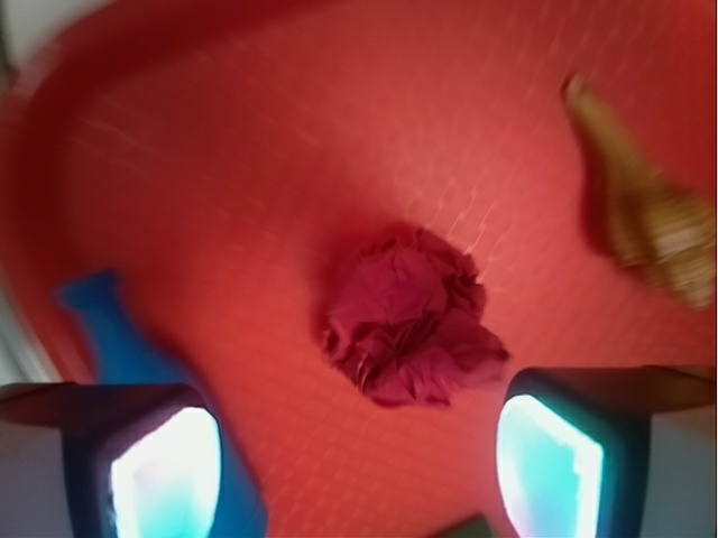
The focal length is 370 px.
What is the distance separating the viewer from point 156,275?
0.12 metres

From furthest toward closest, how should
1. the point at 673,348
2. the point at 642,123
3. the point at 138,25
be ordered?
1. the point at 673,348
2. the point at 642,123
3. the point at 138,25

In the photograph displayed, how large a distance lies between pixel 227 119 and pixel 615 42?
0.13 m

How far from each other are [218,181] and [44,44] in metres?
0.06

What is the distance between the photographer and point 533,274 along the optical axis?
0.13 meters

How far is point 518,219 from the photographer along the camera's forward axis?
12.7cm

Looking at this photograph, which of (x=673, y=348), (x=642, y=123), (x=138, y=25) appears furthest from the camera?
(x=673, y=348)

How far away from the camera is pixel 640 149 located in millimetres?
123

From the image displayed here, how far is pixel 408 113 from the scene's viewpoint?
0.12 meters

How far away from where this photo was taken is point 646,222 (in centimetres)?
10.7

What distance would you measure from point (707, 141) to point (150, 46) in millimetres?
198

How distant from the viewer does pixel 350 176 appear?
0.396 ft

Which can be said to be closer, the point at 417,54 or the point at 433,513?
the point at 417,54

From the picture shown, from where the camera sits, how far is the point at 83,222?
11.9cm

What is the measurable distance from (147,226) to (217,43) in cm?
6.2

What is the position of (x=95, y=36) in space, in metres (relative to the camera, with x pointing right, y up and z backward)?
(-0.071, 0.069, -0.099)

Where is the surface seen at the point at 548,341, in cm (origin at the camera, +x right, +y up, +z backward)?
(8.0, -2.6, -14.0)

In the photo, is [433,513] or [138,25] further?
[433,513]

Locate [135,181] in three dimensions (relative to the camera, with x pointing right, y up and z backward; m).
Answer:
(-0.067, 0.030, -0.117)

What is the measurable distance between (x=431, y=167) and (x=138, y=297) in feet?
0.36

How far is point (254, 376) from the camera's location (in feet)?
0.45

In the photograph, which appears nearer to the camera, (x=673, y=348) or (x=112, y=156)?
(x=112, y=156)

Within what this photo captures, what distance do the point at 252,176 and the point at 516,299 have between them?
0.338ft
